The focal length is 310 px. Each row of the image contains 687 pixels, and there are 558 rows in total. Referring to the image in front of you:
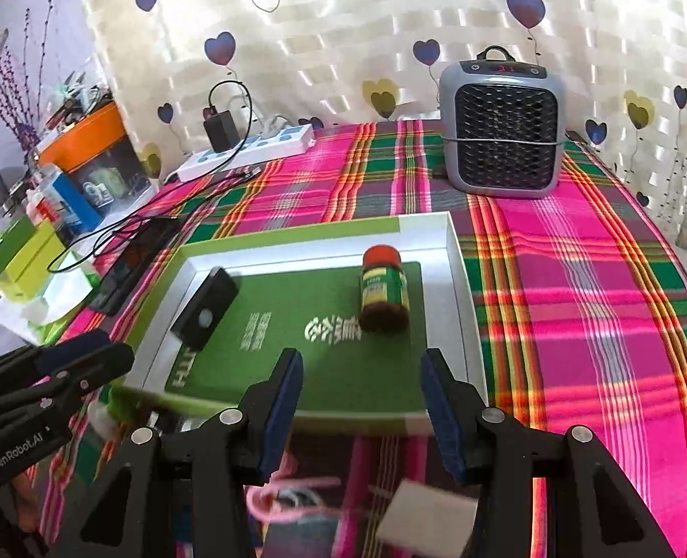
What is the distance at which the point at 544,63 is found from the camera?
0.329 meters

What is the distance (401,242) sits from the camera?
234 millimetres

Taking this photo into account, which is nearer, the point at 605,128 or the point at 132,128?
the point at 605,128

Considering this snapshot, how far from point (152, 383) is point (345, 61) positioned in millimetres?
504

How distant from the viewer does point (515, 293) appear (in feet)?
0.628

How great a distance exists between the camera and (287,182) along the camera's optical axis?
0.379 metres

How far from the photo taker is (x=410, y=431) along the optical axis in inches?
5.20

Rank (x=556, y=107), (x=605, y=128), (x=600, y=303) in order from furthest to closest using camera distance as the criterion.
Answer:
1. (x=605, y=128)
2. (x=556, y=107)
3. (x=600, y=303)

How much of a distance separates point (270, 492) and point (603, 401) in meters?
0.191

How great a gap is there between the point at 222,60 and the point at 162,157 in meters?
0.225

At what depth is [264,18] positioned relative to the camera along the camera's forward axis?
1.172ft

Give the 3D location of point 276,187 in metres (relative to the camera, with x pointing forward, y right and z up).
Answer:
(0.377, -0.086, 0.116)

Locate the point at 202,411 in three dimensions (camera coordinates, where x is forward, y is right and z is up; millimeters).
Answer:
(152, -80, -75)

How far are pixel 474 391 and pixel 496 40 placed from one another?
0.512 m

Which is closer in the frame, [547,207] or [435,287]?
[435,287]

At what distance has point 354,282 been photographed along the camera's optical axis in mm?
229

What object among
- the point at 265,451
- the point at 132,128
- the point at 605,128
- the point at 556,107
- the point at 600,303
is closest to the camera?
the point at 265,451

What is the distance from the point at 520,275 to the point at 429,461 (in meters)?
0.145

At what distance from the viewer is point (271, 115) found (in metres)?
0.504

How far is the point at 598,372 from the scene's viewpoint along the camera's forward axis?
13.5 centimetres

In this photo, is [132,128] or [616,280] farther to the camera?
[132,128]

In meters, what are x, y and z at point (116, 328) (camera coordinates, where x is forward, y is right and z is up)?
(0.258, -0.237, -0.052)

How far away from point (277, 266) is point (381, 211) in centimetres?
11.2
